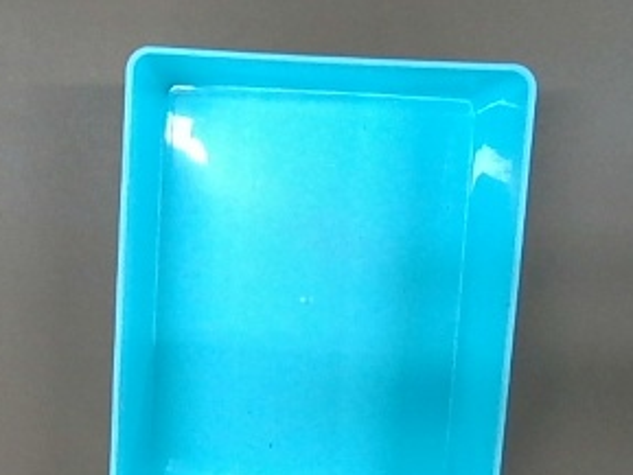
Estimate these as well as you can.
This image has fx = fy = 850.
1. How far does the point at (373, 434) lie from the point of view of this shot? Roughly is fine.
about 63 centimeters
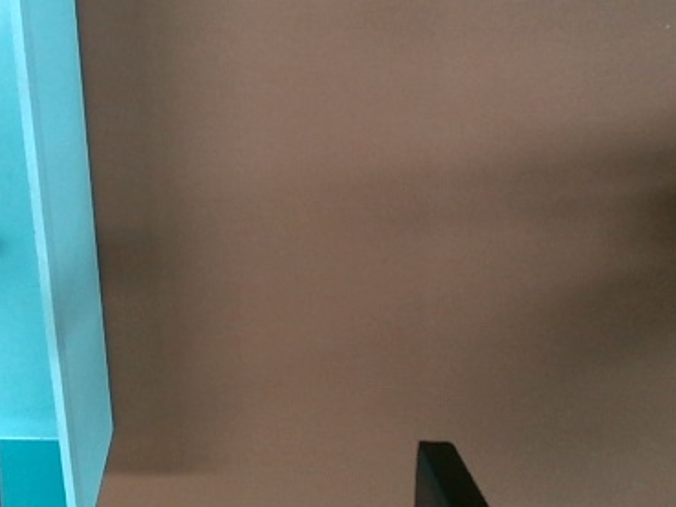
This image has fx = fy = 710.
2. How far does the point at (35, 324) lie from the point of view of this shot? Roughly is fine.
about 38 centimeters
